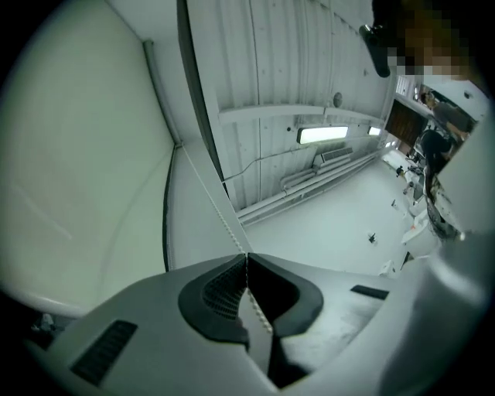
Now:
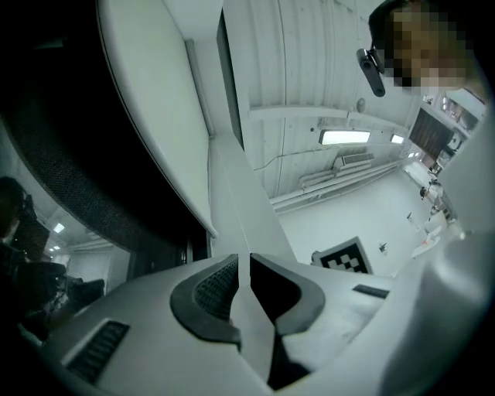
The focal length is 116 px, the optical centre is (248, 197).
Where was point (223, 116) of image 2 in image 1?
[189, 122]
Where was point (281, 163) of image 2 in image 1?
[259, 167]
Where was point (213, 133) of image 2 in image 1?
[179, 141]
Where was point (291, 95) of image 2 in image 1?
[265, 94]
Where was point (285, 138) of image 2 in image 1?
[262, 140]
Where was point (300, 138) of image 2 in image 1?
[277, 138]
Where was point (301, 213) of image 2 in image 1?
[286, 215]
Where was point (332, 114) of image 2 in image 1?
[309, 111]
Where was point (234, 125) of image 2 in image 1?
[205, 131]
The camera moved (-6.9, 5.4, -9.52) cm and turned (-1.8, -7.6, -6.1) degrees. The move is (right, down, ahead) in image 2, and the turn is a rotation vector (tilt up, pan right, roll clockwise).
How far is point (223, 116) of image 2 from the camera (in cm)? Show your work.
Match in image 1: (189, 122)
Lens distortion: too large to triangulate
Depth ≈ 86.8 cm
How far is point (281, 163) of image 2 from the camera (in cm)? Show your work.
Match in image 1: (259, 167)
Lens distortion: small
With the camera's turn undone = (259, 167) rotated by (1.8, 7.6, 6.1) degrees = (278, 165)
Shift in x = 278 - 281 = -3 px, too small to triangulate
Depth ≈ 184.8 cm
